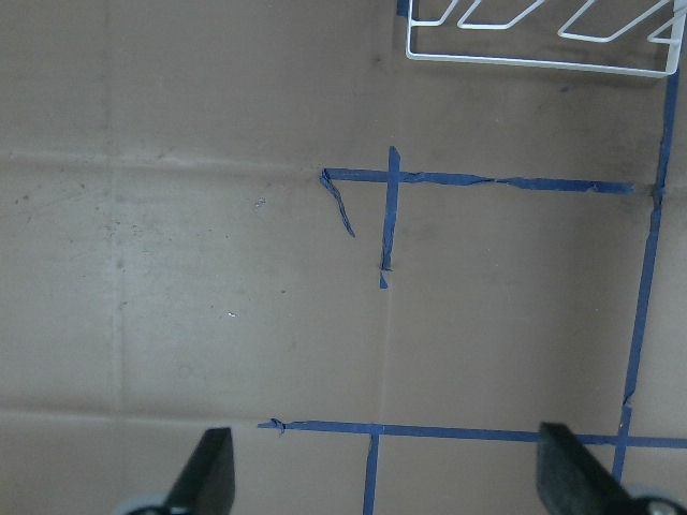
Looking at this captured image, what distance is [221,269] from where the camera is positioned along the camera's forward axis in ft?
1.496

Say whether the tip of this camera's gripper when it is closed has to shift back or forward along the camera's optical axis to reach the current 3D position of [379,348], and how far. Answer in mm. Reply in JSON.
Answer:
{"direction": "forward", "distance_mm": 306}

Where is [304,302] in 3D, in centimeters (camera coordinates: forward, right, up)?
(46.0, -3.8, -4.1)

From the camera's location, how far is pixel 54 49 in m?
0.427

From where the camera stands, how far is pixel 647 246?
0.450m

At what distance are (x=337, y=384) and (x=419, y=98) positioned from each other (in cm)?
27.1

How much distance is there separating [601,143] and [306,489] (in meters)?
0.423

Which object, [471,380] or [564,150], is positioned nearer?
[564,150]

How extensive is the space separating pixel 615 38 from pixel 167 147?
0.395 m

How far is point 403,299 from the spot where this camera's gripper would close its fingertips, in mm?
302

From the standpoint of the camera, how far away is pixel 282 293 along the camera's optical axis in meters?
0.459

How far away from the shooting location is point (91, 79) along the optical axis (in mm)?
431

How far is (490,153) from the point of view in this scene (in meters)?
0.438

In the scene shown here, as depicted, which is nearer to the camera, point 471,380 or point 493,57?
point 493,57

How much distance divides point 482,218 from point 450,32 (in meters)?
0.161

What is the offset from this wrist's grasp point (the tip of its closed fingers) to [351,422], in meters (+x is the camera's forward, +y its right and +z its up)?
(0.318, -0.006, -0.100)

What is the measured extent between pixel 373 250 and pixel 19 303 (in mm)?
331

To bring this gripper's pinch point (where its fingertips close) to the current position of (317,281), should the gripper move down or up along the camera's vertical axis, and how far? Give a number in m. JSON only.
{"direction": "up", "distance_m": 0.035}

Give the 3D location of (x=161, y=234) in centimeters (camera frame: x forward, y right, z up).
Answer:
(45.1, -16.7, 2.1)

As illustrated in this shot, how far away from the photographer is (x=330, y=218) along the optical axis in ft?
1.470

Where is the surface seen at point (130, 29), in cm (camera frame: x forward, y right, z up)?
(42.5, -18.4, 19.5)

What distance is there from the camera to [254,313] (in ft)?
1.516

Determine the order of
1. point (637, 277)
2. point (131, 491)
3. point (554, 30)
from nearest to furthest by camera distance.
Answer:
1. point (554, 30)
2. point (637, 277)
3. point (131, 491)

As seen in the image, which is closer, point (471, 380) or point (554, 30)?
point (554, 30)

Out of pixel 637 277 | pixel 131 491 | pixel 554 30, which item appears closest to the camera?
pixel 554 30

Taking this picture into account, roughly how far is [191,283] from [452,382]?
26.0cm

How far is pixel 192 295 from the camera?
0.460 m
